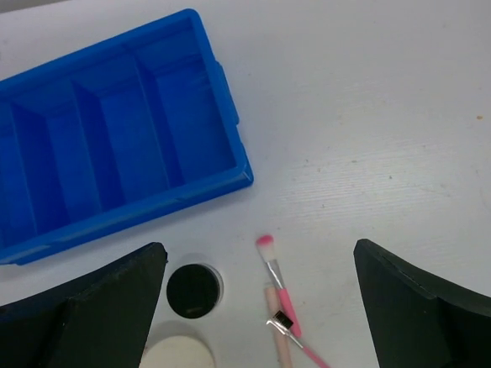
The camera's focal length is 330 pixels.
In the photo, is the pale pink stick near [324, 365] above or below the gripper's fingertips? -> In the photo, the pale pink stick near [324, 365] is below the gripper's fingertips.
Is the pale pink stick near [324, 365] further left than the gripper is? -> No
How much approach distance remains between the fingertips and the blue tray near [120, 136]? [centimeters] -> 26.5 cm from the fingertips.
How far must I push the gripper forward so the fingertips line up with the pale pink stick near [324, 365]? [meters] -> 0.019 m forward.
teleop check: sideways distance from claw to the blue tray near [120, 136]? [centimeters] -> It's 19.0 cm to the left.
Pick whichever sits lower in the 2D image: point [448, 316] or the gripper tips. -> Point [448, 316] is lower in the 2D image.
